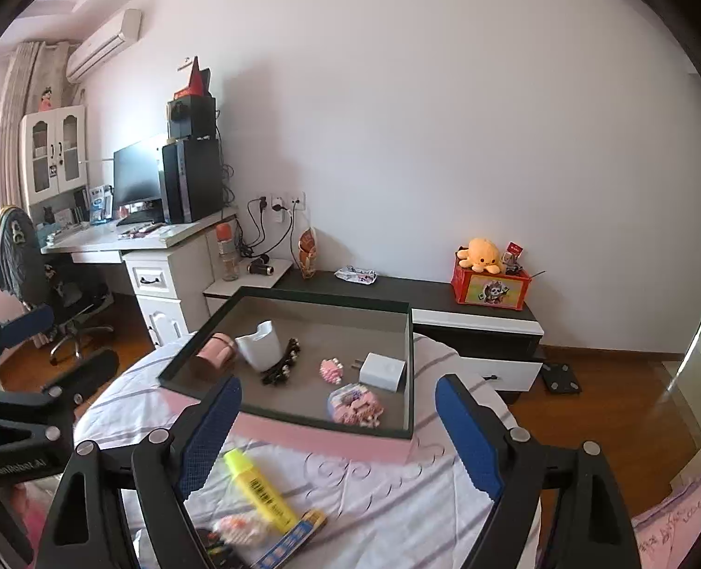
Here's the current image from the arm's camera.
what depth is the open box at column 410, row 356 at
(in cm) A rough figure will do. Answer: 33cm
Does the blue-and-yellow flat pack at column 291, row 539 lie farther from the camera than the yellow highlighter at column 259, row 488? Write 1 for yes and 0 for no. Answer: 0
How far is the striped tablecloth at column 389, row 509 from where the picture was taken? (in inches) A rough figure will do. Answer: 8in
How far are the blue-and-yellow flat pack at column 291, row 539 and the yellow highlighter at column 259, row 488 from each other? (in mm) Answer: 61mm
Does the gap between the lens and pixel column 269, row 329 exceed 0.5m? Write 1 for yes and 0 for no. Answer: 0
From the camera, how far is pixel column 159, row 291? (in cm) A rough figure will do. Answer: 99cm
